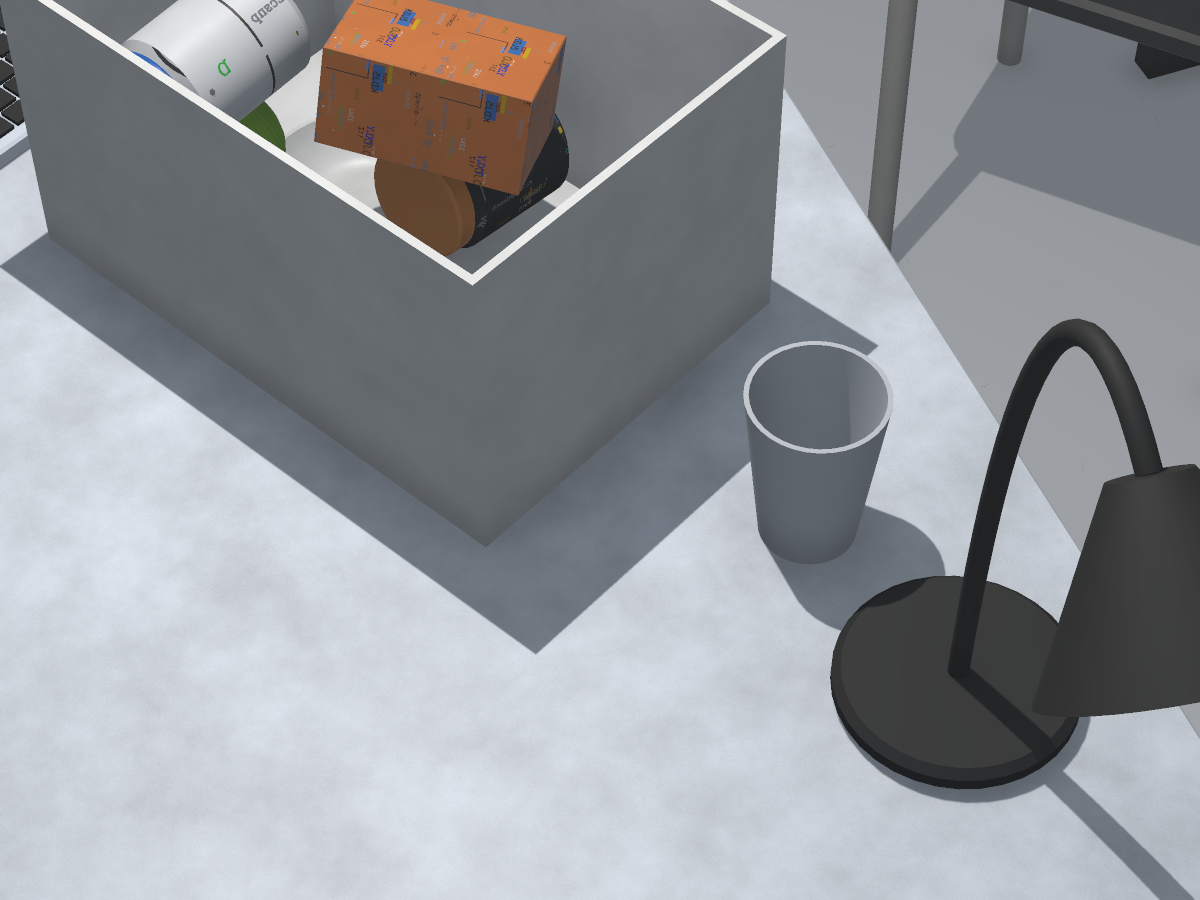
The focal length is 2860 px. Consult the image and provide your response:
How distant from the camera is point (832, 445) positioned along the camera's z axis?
1.66 metres

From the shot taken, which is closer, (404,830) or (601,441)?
(404,830)

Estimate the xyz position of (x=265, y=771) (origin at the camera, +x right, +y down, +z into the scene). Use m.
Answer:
(-0.182, 0.175, 1.558)

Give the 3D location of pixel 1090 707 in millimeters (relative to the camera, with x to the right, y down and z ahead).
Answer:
(205, 108, 1196)

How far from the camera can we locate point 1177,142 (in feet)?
10.45

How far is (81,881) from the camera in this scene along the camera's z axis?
1.51 m

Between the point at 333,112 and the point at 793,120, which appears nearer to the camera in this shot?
the point at 333,112

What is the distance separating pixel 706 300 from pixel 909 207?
4.737ft

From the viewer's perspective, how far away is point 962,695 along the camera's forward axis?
5.145ft

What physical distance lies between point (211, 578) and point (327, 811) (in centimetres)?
17.6

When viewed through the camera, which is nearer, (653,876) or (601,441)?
(653,876)

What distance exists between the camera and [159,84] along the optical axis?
5.239 ft

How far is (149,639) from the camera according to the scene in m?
1.62

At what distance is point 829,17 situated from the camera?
10.903 ft

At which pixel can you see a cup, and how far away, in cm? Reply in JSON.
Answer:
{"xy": [814, 415], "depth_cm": 164.4}

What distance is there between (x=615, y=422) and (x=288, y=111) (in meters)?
0.35

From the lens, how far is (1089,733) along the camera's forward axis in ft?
5.16

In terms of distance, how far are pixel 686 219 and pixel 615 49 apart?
0.483 feet
